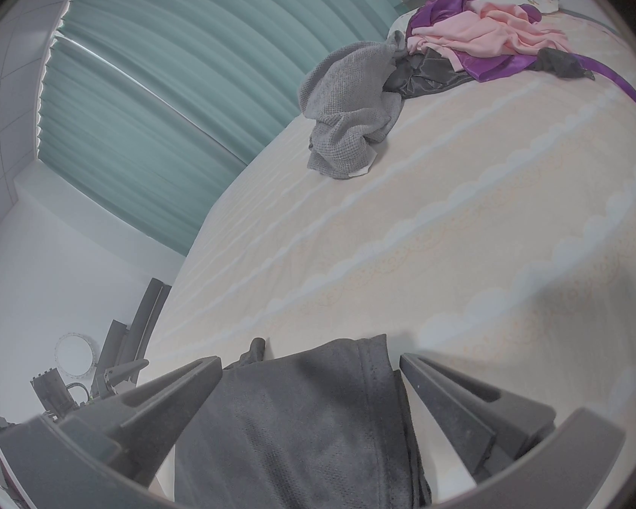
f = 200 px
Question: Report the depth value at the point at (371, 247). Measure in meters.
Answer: 0.156 m

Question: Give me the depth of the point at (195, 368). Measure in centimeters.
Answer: 6.7 cm

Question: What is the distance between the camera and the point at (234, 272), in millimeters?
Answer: 326 mm

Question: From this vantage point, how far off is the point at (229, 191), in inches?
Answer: 42.8 in

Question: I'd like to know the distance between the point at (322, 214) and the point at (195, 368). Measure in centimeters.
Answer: 19.6 cm

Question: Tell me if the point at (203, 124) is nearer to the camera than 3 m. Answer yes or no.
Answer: yes

